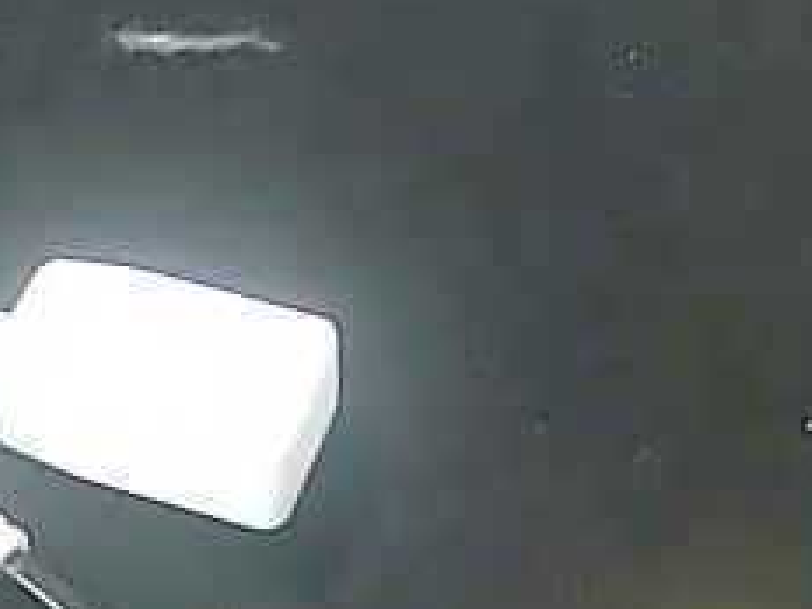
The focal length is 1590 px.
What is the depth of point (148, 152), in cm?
28.4
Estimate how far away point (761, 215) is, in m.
0.29
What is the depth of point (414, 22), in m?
0.31
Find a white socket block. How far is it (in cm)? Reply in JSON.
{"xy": [166, 386], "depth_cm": 23.2}
